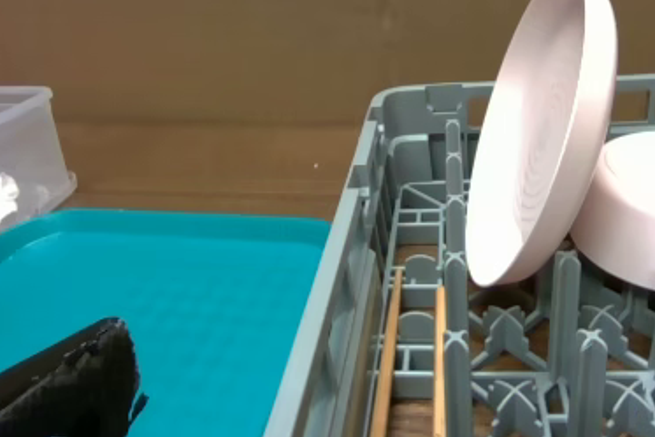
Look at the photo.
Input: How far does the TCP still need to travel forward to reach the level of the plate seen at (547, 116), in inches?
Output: 10.1 in from the fingertips.
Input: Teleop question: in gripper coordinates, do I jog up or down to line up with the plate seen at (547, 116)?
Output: It's down.
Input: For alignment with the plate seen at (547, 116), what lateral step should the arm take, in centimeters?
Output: I'd say 8.6 cm to the right.
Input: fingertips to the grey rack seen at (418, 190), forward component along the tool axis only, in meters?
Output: 0.340 m or so.
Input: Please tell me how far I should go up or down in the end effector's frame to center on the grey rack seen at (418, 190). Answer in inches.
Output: It's 6.3 in down.
